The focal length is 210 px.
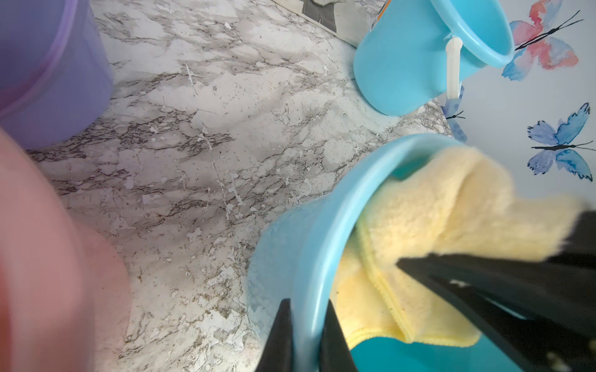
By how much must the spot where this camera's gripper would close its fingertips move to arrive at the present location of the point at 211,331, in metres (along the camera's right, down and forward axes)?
(-0.094, 0.089, 0.125)

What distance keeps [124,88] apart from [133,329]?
0.244 metres

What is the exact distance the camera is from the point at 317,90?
0.378m

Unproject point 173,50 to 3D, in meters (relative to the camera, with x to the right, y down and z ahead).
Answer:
(-0.172, -0.177, 0.282)

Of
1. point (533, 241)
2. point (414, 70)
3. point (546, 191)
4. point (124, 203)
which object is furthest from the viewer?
point (546, 191)

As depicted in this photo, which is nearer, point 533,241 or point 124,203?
point 533,241

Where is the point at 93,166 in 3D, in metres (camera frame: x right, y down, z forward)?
(-0.212, -0.023, 0.213)

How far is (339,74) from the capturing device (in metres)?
0.416

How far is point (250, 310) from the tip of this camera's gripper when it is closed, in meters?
0.083

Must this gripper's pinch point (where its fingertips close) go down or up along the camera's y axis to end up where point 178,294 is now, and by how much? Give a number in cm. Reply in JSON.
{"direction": "down", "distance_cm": 5.1}

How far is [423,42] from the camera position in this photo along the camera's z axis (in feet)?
0.965

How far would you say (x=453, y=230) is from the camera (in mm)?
85

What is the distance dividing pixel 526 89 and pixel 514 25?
0.136 m

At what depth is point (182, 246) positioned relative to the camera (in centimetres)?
22.9

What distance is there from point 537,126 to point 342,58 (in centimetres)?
46.8

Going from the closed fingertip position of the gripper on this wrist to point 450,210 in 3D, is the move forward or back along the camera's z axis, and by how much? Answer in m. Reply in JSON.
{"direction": "back", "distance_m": 0.018}

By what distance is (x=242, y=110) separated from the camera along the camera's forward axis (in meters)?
0.303

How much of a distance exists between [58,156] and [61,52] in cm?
13.2

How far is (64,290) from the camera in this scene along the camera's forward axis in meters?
0.062

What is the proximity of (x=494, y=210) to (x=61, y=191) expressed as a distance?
0.323 m

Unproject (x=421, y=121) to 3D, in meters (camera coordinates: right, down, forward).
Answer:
(0.288, -0.152, 0.499)

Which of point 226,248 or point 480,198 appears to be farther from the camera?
point 226,248

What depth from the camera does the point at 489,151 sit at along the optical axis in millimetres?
552

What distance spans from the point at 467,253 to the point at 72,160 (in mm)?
322

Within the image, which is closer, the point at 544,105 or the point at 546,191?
the point at 544,105

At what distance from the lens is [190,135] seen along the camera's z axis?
0.263 m

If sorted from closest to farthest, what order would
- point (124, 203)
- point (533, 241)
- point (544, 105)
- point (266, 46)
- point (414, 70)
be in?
point (533, 241), point (124, 203), point (414, 70), point (266, 46), point (544, 105)
